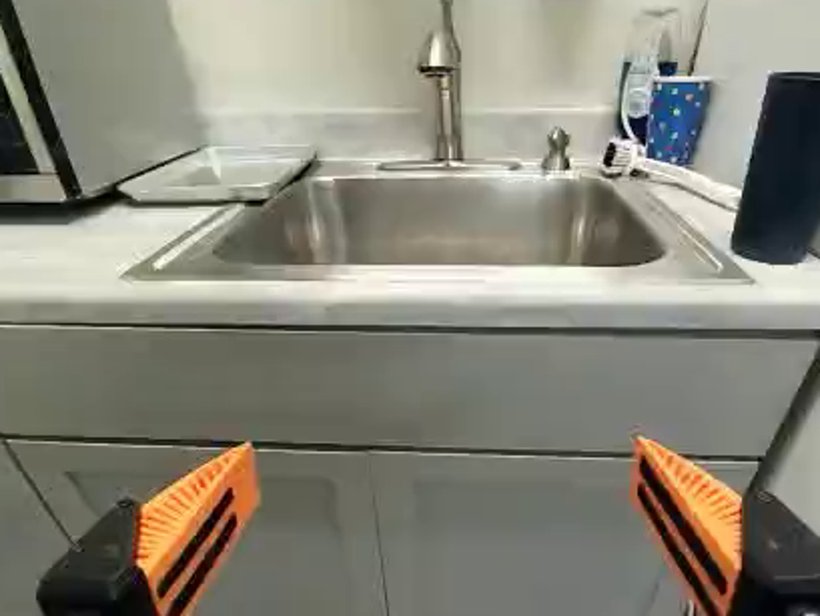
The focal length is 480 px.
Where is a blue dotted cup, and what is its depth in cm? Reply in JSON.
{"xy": [682, 97], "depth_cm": 74.0}
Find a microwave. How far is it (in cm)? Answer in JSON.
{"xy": [23, 61], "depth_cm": 55.0}
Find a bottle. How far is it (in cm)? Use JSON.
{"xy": [650, 47], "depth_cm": 81.0}
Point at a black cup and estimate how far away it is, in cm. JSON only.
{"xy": [814, 115], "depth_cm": 41.5}
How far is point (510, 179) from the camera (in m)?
0.85
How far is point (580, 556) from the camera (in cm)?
69.1
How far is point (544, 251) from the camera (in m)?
0.89
